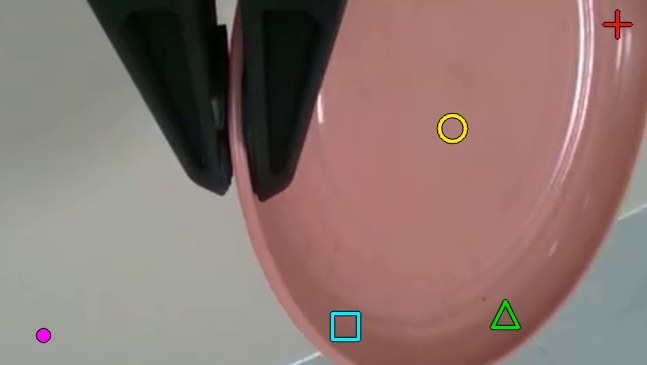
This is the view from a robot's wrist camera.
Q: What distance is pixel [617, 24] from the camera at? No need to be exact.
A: The scene depth at pixel [617, 24] is 19 centimeters.
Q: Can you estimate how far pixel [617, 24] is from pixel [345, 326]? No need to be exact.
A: distance from pixel [345, 326] to pixel [617, 24] is roughly 13 centimeters
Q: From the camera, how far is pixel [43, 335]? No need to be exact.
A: Pixel [43, 335] sits 38 centimeters from the camera.
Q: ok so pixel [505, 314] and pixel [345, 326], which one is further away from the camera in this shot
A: Comparing pixel [345, 326] and pixel [505, 314], the more distant object is pixel [505, 314].
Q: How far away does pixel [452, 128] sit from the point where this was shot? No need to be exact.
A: Along the camera's viewing axis, pixel [452, 128] is 17 centimeters out.
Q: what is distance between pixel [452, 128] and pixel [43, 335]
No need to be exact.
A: A string stretched from pixel [452, 128] to pixel [43, 335] would measure 34 centimeters.
